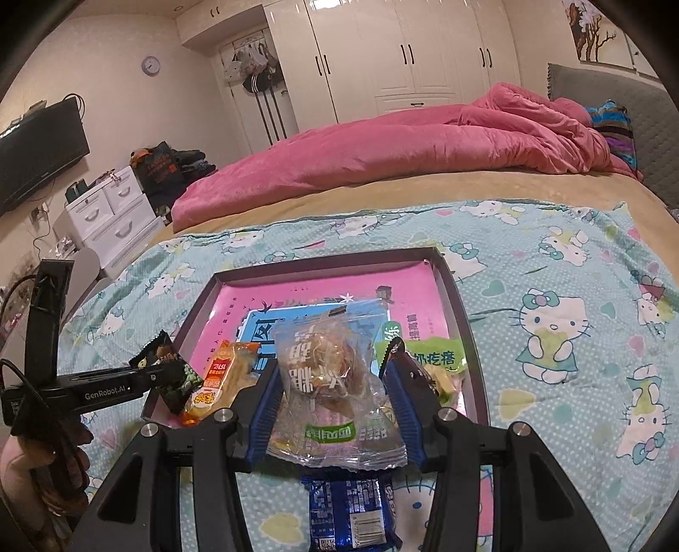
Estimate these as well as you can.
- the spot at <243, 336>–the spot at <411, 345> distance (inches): 7.3
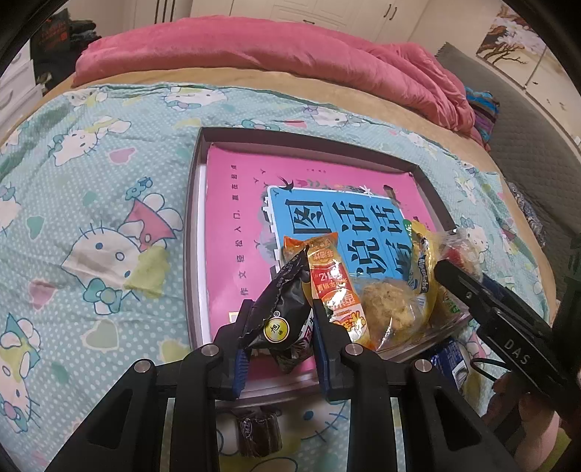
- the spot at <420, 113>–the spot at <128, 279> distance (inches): 36.9
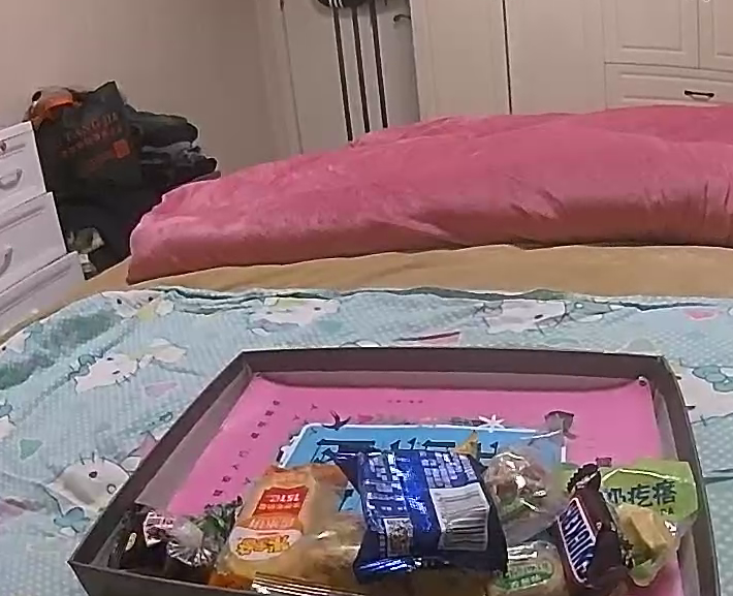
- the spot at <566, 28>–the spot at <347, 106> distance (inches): 55.0
